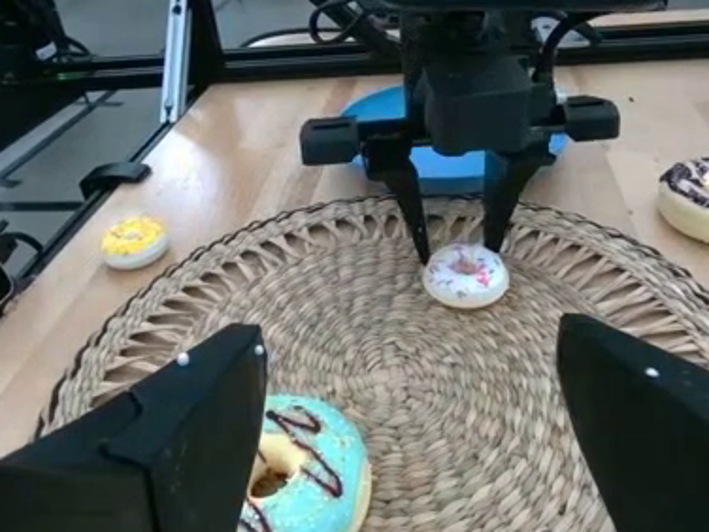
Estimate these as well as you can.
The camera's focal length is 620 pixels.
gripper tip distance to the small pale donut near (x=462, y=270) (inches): 9.8
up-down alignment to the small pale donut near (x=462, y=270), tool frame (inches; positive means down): 3.3
